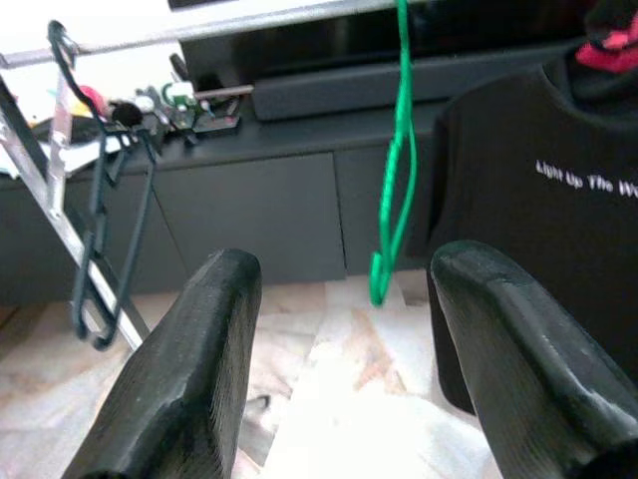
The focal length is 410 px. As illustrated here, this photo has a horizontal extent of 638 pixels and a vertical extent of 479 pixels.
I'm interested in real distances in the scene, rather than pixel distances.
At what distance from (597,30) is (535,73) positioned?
60 millimetres

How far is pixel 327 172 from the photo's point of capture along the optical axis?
816 millimetres

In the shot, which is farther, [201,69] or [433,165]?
[201,69]

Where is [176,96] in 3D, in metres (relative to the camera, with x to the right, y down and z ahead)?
(-0.379, -0.374, 1.052)

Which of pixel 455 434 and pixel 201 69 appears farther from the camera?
pixel 201 69

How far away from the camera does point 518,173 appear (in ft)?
1.401

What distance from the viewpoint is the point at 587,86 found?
34.8cm

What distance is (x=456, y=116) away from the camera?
18.79 inches

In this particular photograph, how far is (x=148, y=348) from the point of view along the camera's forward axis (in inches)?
2.53

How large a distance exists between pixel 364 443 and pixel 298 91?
77.6 cm

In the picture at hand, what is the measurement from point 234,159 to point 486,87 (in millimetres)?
516

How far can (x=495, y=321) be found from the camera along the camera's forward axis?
7.1cm

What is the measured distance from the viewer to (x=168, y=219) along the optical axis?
2.951ft

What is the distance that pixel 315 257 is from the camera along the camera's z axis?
3.099 feet

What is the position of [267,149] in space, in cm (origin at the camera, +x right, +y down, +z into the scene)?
(-10.7, -17.8, 79.5)

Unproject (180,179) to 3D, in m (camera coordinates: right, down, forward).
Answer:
(-0.293, -0.126, 0.841)

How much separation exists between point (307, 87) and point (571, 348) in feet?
2.917

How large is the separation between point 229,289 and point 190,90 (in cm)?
110.8

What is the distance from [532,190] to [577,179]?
4.6 centimetres

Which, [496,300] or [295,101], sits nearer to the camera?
[496,300]

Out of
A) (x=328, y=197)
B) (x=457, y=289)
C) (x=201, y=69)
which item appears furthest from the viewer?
(x=201, y=69)

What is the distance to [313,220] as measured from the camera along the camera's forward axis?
0.882 meters

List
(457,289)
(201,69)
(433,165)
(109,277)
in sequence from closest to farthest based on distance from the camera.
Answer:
1. (457,289)
2. (109,277)
3. (433,165)
4. (201,69)
